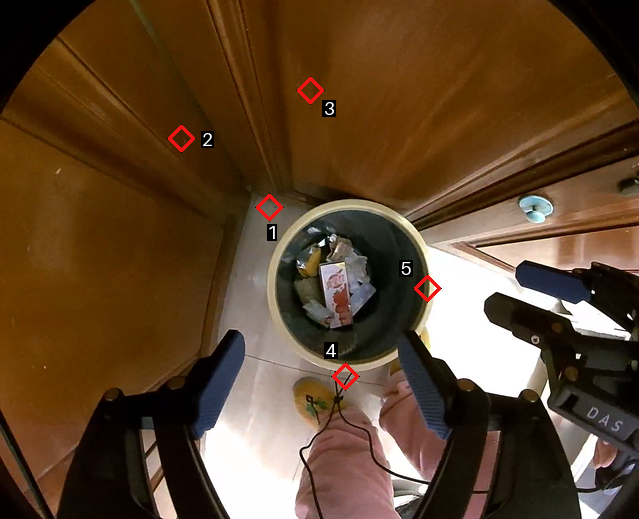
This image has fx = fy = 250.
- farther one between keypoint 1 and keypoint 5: Keypoint 1.
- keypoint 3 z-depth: 6in.
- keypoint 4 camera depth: 21in.
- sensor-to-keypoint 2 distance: 7in.
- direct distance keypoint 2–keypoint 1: 13in.
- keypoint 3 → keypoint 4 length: 22in.
